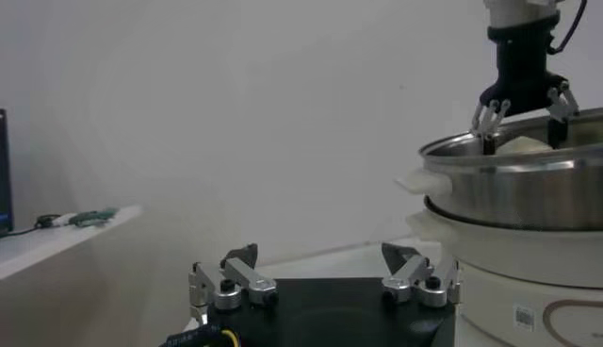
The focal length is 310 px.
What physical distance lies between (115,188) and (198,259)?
26.1 cm

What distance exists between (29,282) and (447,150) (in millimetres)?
1029

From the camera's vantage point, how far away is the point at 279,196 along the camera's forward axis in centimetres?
71.6

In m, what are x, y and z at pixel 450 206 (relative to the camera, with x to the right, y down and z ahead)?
(0.171, 0.032, 0.356)

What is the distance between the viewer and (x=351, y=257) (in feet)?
2.207

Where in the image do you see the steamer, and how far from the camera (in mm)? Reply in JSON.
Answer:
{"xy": [513, 185], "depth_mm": 289}

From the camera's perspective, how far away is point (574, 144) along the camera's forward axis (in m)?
0.451

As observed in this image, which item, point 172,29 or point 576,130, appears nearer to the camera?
point 576,130

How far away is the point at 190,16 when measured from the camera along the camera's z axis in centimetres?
65.6

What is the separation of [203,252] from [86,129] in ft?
1.291

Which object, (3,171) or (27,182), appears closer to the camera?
(3,171)

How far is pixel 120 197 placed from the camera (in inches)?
29.20

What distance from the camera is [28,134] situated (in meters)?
0.726

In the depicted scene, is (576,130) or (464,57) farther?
(464,57)

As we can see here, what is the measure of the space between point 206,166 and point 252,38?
0.298m

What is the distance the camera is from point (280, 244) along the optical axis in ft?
2.421

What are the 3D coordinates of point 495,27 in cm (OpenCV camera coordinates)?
(23.1, -18.0, 36.8)

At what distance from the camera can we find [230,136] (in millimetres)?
698
